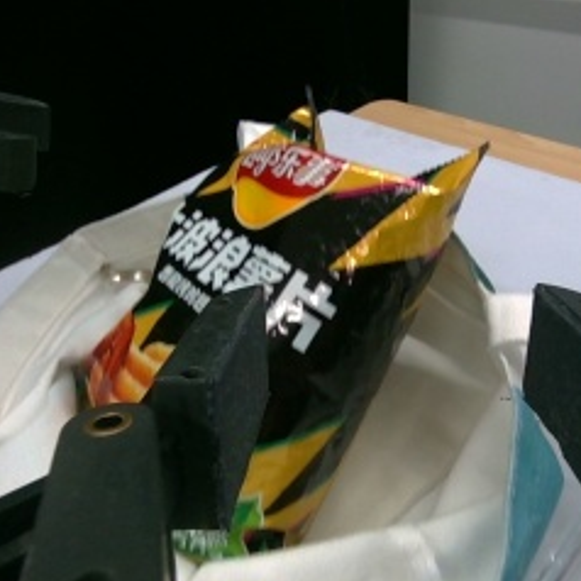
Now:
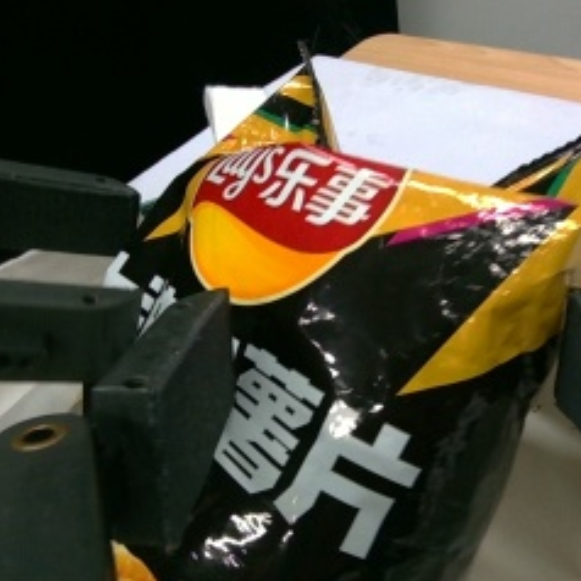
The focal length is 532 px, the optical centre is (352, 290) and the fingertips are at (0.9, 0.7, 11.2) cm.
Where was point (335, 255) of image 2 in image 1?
[305, 200]
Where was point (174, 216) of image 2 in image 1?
[219, 181]
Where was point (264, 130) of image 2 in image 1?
[279, 139]
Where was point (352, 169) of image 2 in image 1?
[320, 158]
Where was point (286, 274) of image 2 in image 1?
[279, 210]
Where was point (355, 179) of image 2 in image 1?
[321, 163]
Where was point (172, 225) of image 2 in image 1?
[218, 186]
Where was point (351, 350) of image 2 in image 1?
[307, 246]
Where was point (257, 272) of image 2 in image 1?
[265, 209]
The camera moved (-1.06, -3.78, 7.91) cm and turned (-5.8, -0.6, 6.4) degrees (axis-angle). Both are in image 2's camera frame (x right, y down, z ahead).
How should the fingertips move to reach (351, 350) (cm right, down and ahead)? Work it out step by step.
Same point in image 1: (307, 246)
Lens distortion: small
With the camera's turn undone = (307, 246) rotated by (5.8, 0.6, -6.4) degrees = (304, 196)
Parallax in y = 196 − 350 = -154 px
Pixels from centre = 196 − 290 = -94 px
Depth = (focal length × move down − pixels from centre × move ahead) / parallax = (532 × (-3.78) − (-94) × 7.91) / (-154) = (-2010.96 − (-743.54)) / (-154) = -1267.42 / (-154) = 8.2 cm
Right of the camera = (x − centre x) × depth / focal length = (351 − 352) × 8.2 / 532 = 0.0 cm
Down from the camera = (y − centre y) × depth / focal length = (350 − 290) × 8.2 / 532 = 0.9 cm
From the fingertips = (right, down, depth) − fingertips = (0.0, 0.9, 8.2) − (0.9, 0.7, 11.2) = (-0.9, 0.2, -3.0) cm
Between the fingers? maybe
